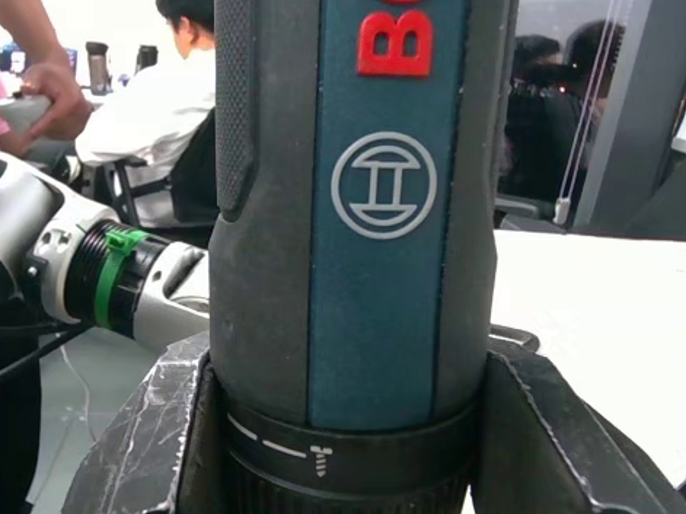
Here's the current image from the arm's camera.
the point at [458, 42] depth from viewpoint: 2.5 inches
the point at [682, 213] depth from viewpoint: 35.9 inches
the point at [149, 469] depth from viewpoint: 2.3 inches
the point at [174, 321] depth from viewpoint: 10.3 inches
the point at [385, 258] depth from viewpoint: 2.6 inches
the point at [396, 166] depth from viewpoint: 2.5 inches
